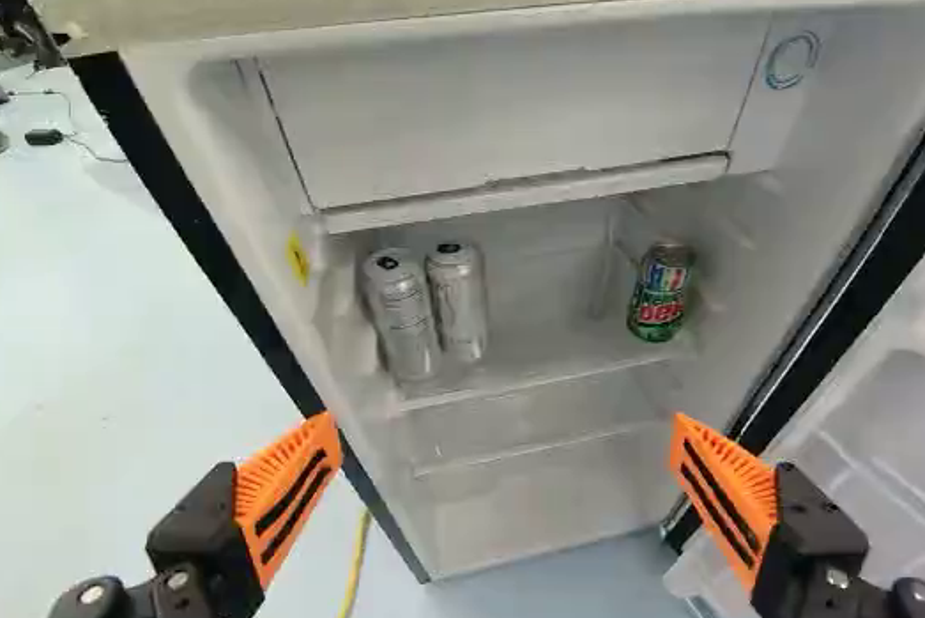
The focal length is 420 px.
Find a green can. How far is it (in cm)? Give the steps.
Location: (660, 293)
Opposite edges: (650, 342), (670, 243)
Size in the image = sqrt((670 - 650)^2 + (342 - 243)^2) = 101 px
Physical size ≈ 12.6 cm
Distance = focal length * physical size / size in the image = 420 * 12.6 / 101 = 52.4 cm
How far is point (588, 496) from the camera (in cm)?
77.1
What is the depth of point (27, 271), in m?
1.381
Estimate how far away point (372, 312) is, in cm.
43.4
